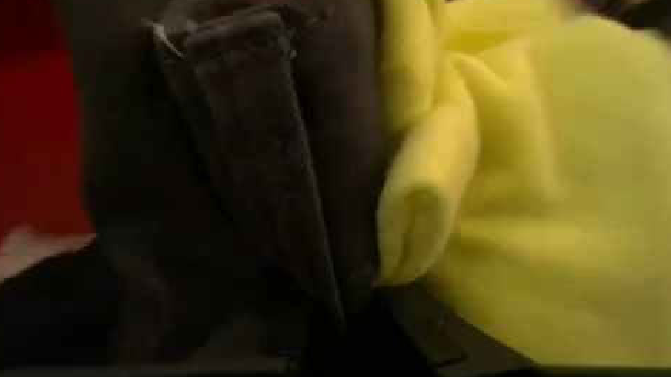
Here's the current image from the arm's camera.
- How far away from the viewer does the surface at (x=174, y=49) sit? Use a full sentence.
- Measured from the camera, the surface at (x=174, y=49) is 80mm away.
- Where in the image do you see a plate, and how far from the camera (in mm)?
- I don't see a plate.
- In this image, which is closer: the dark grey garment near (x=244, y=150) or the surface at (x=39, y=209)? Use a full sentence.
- In this photo, of the dark grey garment near (x=244, y=150) and the surface at (x=39, y=209), the one closer to the camera is the dark grey garment near (x=244, y=150).
